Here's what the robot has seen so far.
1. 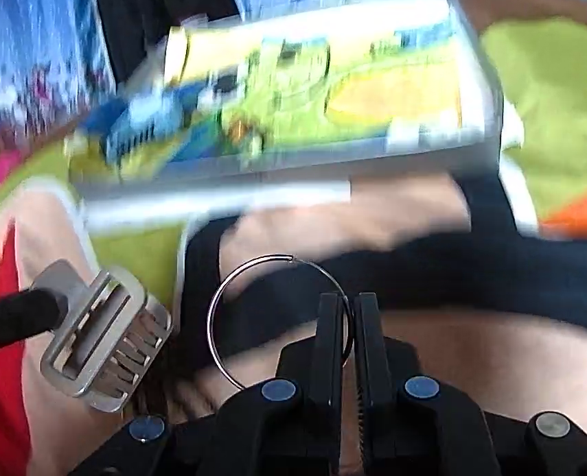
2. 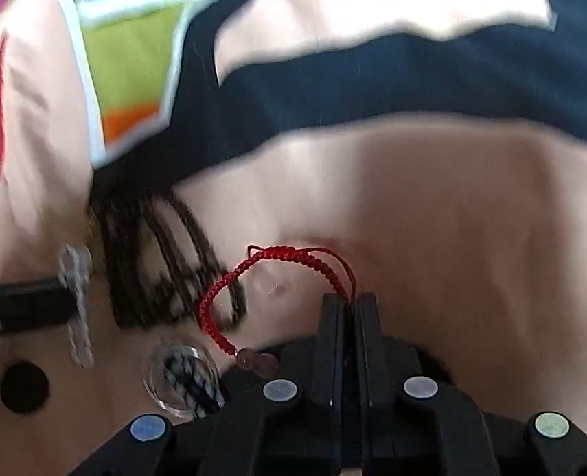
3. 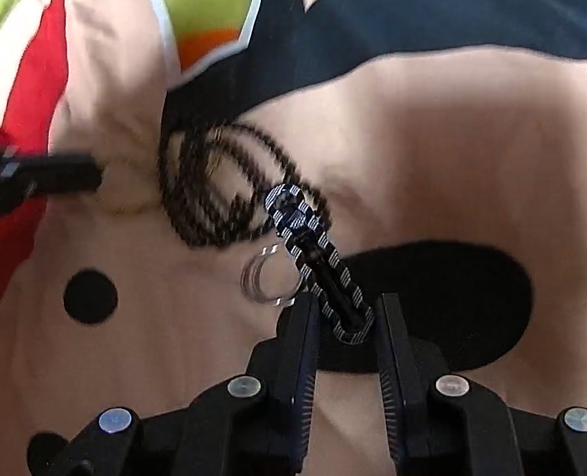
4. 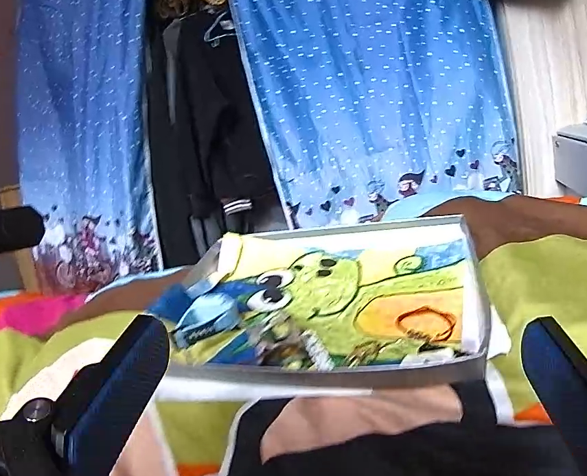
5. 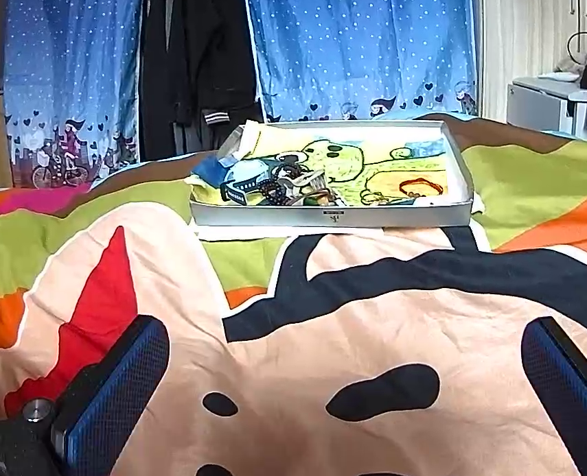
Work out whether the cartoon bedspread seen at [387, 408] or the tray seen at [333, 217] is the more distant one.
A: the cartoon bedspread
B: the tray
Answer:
B
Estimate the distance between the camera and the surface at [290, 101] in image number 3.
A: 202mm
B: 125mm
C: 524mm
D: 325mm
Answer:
A
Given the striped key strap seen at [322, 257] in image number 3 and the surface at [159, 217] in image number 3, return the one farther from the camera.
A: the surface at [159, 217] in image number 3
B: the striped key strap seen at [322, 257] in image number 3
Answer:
A
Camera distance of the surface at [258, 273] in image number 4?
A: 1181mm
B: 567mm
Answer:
B
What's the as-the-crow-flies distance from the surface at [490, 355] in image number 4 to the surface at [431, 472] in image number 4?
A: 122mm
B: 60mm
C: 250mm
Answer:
A
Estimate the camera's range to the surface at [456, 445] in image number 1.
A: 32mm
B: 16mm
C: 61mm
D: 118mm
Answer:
C
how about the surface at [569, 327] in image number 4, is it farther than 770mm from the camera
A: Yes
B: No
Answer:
B
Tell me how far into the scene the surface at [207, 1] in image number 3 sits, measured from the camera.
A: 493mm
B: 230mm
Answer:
B
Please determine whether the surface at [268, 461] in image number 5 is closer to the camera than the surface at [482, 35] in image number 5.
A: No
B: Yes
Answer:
B
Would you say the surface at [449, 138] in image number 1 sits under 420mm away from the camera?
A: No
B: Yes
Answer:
B
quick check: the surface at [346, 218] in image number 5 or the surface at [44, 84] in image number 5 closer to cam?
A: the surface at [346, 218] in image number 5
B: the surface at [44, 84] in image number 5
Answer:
A
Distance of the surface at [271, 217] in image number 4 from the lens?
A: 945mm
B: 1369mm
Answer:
B
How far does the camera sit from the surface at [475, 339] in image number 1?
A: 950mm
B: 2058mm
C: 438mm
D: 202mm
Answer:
D
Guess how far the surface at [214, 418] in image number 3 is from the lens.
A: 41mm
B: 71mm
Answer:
B
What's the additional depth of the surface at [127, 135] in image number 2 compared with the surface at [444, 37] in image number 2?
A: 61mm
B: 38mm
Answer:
A
